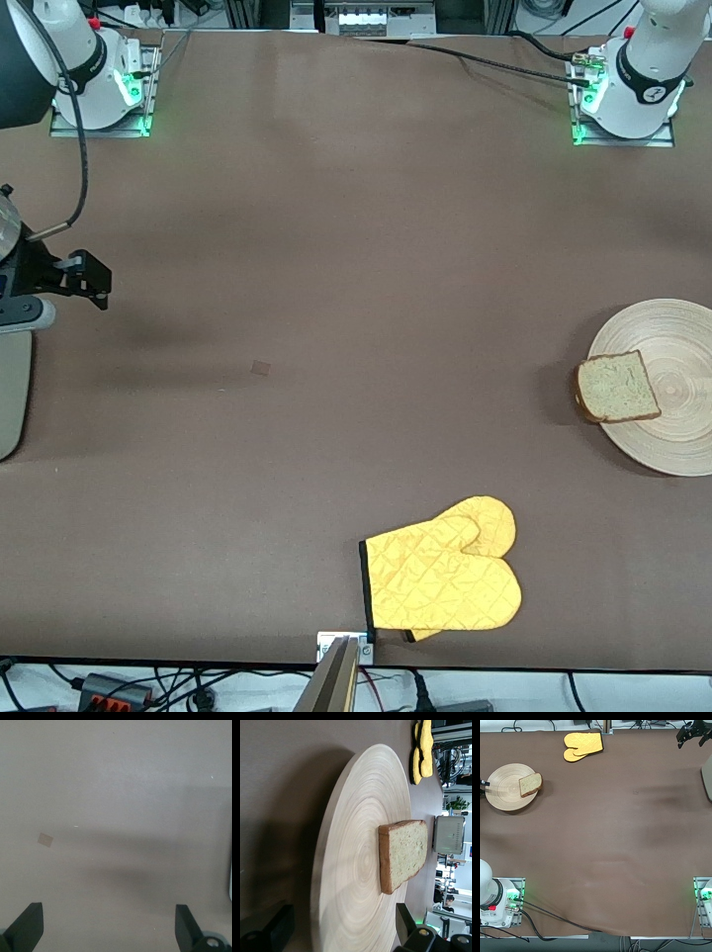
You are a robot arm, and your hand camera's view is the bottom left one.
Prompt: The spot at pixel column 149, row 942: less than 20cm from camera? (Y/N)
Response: N

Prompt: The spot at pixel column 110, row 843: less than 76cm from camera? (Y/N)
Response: Y

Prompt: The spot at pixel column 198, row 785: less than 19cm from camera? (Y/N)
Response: N

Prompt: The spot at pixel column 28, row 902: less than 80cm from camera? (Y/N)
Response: Y

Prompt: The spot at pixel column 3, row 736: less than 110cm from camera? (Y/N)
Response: Y

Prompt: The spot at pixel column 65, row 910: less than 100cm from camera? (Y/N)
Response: Y

